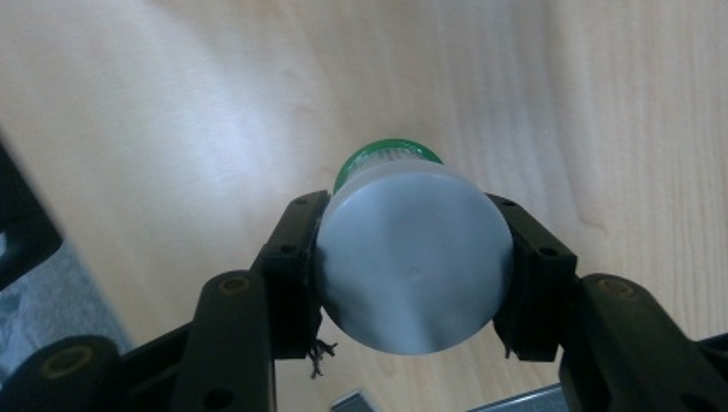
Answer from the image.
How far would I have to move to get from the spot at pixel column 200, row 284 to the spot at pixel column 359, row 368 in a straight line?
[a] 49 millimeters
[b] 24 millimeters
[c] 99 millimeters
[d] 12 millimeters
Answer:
[c] 99 millimeters
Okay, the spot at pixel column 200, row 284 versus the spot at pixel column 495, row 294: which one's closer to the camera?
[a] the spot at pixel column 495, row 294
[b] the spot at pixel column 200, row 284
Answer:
[a] the spot at pixel column 495, row 294
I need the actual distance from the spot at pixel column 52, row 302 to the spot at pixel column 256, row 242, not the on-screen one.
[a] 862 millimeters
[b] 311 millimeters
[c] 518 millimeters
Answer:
[a] 862 millimeters
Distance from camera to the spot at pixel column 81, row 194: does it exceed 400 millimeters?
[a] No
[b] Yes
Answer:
[a] No
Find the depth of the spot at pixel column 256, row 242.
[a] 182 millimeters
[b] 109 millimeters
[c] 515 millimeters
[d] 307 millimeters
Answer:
[a] 182 millimeters
